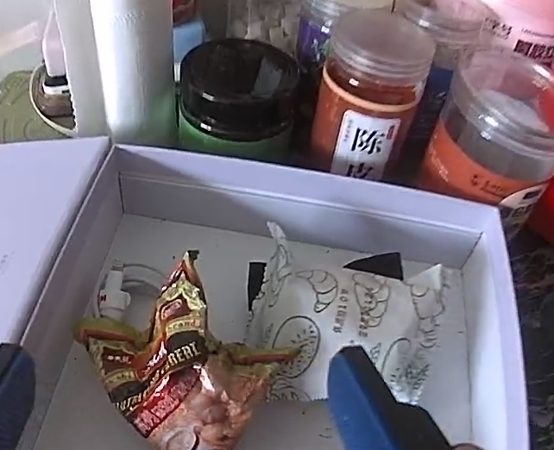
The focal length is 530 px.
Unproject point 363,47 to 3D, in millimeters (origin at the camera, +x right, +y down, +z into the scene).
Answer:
(55, -106, 308)

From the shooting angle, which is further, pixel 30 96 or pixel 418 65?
pixel 30 96

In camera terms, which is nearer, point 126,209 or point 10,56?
point 126,209

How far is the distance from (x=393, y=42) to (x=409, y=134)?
78mm

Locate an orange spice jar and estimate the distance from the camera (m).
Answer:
(372, 99), 0.322 m

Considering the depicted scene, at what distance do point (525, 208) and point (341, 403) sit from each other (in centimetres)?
28.6

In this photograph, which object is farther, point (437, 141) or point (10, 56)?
point (10, 56)

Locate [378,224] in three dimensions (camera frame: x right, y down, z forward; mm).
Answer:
(68, 0, 349)

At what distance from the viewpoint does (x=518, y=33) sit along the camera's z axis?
358mm

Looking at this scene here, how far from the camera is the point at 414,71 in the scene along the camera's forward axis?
0.31m

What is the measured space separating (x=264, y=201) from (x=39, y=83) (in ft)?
0.82

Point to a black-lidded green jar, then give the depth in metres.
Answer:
(238,99), 0.333 metres

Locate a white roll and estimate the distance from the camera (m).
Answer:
[126,46], 0.316 m

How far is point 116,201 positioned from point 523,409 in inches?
11.11

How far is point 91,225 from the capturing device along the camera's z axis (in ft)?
1.01

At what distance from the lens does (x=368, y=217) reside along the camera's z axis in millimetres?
346

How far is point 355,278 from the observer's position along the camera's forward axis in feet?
0.94

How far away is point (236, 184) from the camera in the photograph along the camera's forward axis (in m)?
0.34

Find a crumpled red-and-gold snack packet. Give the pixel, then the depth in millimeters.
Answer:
[191,400], 228 millimeters

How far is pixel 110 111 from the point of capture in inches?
13.96

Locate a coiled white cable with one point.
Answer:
(135, 276)

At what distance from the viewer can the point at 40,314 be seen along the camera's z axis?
0.814 feet

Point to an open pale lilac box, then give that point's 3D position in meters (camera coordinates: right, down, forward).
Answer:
[312,193], at (0.023, -0.020, 0.339)
